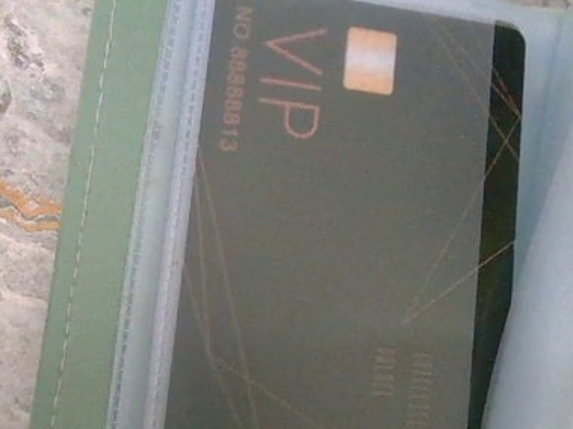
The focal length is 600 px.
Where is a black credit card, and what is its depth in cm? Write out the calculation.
Location: (343, 302)
Endpoints: (188, 245), (509, 284)
Size in pixels = √((509 − 188)² + (284 − 245)²) = 323 px
Physical size ≈ 5.3 cm
Distance = focal length × physical size / size in pixels = 600 × 5.3 / 323 = 9.8 cm
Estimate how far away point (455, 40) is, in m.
0.10
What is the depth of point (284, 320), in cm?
9.4
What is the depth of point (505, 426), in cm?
9.5
